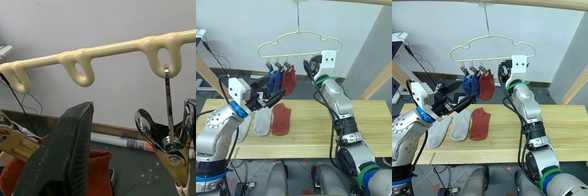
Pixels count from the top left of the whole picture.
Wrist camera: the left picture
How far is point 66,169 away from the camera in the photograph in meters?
0.065

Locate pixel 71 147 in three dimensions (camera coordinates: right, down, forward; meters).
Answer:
(-0.008, 0.014, 0.070)

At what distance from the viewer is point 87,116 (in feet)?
0.301

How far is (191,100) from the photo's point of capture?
9.9 cm

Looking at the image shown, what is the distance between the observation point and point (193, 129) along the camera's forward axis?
3.84 inches

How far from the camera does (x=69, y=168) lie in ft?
0.215

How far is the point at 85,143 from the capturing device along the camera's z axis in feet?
0.277

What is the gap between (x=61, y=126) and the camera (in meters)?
0.078

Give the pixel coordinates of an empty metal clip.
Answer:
(170, 151)

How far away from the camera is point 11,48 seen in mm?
1068
